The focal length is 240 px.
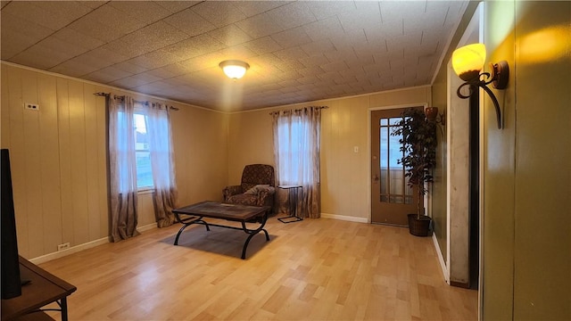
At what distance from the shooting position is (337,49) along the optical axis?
2.45 m

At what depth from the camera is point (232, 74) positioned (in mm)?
2785

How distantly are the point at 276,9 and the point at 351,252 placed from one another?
2.82 meters

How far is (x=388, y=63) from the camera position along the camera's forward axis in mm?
2889

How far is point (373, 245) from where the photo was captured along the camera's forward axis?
3.29 meters

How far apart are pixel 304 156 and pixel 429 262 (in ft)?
9.09

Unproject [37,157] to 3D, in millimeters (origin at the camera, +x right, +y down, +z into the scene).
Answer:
(-3029, -38, 2889)

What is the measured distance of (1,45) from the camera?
2268 mm

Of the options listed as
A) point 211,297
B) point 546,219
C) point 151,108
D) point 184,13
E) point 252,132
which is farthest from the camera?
point 252,132

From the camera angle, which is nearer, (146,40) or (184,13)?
(184,13)

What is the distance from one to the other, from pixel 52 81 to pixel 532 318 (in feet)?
15.5

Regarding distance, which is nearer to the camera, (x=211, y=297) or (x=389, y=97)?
(x=211, y=297)

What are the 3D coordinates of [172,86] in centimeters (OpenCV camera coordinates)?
(-173, -114, 361)

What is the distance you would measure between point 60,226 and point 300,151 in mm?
3866

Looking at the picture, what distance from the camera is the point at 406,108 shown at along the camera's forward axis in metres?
3.99

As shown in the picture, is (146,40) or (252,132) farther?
(252,132)

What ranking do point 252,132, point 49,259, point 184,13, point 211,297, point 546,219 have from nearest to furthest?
point 546,219 < point 184,13 < point 211,297 < point 49,259 < point 252,132

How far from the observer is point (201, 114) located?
5156mm

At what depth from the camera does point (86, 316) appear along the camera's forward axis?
6.22 feet

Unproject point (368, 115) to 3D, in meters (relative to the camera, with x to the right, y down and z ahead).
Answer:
(1.52, -0.82, 4.31)

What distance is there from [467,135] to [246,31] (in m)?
2.22

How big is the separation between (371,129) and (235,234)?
3008 millimetres

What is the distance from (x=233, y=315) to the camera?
74.6 inches
